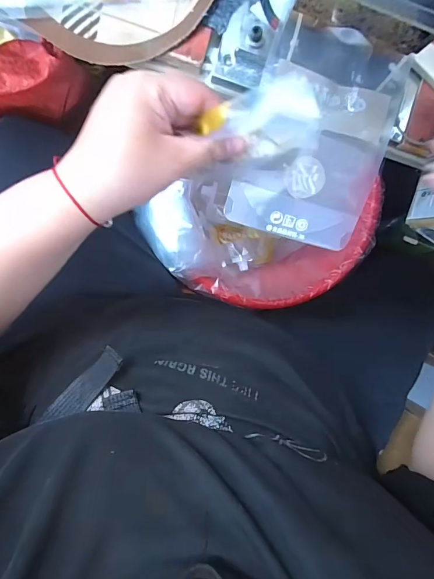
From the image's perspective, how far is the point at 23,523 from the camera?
169 mm

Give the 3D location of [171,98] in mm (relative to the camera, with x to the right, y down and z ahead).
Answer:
(-29, -123, 230)

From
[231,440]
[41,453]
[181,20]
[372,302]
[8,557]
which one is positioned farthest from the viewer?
[372,302]

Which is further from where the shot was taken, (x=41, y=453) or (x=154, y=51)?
(x=154, y=51)

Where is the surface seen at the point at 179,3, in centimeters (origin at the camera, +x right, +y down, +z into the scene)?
(-3.3, -25.3, 31.6)

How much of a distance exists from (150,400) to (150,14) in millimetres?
334

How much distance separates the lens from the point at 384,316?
497 mm

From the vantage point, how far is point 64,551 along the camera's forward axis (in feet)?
0.537

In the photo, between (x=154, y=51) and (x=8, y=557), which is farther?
(x=154, y=51)

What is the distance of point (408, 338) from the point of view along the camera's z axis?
47.0 centimetres

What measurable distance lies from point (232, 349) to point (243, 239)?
45.8 centimetres

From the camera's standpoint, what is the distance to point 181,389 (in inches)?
11.36

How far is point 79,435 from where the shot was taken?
219mm

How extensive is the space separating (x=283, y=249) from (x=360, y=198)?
42.1 centimetres

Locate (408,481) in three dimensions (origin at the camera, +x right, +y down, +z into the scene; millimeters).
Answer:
(174, 174, 325)

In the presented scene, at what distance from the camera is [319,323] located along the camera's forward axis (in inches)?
21.89

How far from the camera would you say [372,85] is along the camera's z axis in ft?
1.026

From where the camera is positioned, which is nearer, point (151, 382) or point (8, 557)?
point (8, 557)

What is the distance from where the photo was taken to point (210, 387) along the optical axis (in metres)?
0.292

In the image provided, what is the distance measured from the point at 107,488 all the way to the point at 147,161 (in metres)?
0.195

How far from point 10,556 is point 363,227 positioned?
0.570 meters

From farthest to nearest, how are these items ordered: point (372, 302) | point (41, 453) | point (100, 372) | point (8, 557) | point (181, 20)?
1. point (372, 302)
2. point (181, 20)
3. point (100, 372)
4. point (41, 453)
5. point (8, 557)

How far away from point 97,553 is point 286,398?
0.190 meters
